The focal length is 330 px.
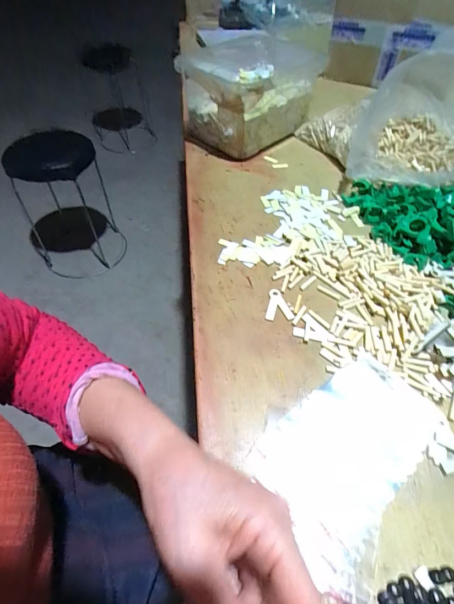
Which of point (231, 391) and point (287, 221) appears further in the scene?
point (287, 221)

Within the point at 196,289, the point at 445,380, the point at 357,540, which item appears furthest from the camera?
the point at 196,289

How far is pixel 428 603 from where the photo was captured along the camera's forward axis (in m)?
0.221

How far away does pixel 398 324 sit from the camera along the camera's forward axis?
1.180 ft

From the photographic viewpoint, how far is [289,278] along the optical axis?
0.409m

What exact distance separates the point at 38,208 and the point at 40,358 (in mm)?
1197

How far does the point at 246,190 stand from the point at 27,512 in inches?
18.49

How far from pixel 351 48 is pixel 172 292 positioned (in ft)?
3.030

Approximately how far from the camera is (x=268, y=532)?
17.1cm

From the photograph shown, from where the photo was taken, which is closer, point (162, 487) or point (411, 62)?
point (162, 487)

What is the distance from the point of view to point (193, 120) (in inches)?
23.79

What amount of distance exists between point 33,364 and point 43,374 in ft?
0.052

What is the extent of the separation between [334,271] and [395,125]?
0.379 metres

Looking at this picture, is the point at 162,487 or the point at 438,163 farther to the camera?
the point at 438,163

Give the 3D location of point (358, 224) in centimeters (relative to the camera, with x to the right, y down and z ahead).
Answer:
(19.4, -11.5, 48.9)

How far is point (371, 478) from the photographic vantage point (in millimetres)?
270

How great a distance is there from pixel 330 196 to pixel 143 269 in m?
0.980

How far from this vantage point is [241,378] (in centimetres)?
32.5

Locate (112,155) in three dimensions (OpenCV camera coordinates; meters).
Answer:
(-0.668, -0.851, 1.932)

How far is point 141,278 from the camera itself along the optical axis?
4.316 ft

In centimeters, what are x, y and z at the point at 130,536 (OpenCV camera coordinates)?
(-9.7, 23.6, 33.3)

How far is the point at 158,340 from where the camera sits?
1.383 meters

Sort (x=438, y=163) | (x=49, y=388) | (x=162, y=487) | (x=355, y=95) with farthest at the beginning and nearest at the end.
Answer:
(x=355, y=95), (x=438, y=163), (x=49, y=388), (x=162, y=487)
